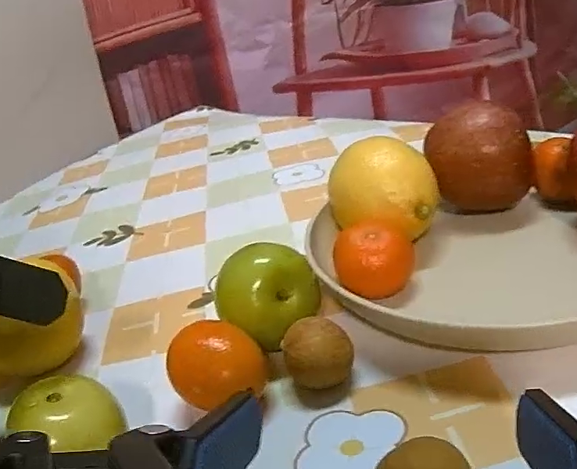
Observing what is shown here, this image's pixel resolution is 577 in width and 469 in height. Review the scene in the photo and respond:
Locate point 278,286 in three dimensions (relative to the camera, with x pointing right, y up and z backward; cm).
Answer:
(-0.4, -2.1, -23.5)

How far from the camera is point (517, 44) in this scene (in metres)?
0.93

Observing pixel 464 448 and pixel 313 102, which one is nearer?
pixel 464 448

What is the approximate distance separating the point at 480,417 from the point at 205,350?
0.337 ft

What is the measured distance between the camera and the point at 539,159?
30.0 centimetres

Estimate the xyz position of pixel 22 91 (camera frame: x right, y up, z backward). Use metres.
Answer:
(-0.613, 0.323, -1.204)

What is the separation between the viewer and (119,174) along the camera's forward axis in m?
0.56

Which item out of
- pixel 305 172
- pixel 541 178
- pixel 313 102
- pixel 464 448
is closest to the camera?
pixel 464 448

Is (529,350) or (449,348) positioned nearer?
(529,350)

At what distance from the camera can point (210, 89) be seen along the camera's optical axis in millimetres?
933

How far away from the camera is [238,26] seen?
89.5cm

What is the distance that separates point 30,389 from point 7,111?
121.2 centimetres

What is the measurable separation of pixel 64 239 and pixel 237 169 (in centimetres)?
15.3

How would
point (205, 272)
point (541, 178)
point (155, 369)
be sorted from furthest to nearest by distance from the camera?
point (205, 272) > point (541, 178) > point (155, 369)

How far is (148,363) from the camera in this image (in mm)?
265

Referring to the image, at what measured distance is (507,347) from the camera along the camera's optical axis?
0.20 metres

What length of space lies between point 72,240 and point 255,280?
0.813ft

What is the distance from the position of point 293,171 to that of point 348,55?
54.4cm

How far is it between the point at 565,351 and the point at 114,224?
1.118 ft

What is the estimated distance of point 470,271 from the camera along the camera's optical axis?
0.27 m

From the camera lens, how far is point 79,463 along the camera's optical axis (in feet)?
0.29

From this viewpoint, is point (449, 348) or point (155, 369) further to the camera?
point (155, 369)

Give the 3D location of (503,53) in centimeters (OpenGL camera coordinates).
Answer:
(36.4, 32.1, -93.5)
